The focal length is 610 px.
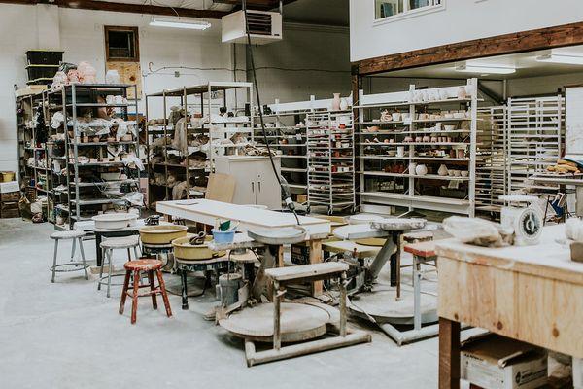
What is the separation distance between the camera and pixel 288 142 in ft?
45.4

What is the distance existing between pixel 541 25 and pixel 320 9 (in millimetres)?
7982

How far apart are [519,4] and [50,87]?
8.54m

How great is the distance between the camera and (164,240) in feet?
20.0

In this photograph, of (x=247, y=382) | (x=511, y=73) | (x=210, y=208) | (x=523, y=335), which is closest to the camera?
(x=523, y=335)

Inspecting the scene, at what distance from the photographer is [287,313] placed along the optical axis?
488 cm

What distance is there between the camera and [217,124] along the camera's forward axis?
1159 cm

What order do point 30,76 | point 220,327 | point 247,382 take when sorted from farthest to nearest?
point 30,76
point 220,327
point 247,382

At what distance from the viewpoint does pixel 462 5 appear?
31.4ft

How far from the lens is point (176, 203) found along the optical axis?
7.32 meters

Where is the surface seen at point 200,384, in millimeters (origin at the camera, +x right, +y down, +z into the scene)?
(-588, 1230, 3949)

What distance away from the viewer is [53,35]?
1316 centimetres

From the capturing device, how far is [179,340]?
4816 mm

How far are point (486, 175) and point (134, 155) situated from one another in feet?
20.1

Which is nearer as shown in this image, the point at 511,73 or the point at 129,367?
the point at 129,367

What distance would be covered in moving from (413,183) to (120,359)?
24.3ft

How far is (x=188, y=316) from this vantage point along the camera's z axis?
17.9 feet

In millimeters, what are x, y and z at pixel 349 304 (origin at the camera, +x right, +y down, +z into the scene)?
(489, 934, 5164)

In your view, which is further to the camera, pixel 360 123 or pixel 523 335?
pixel 360 123

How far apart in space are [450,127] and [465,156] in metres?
0.54

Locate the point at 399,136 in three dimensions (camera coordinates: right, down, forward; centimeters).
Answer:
(257, -137, 1447)

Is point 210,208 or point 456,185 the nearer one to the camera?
point 210,208

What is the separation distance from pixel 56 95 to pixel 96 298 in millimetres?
5456
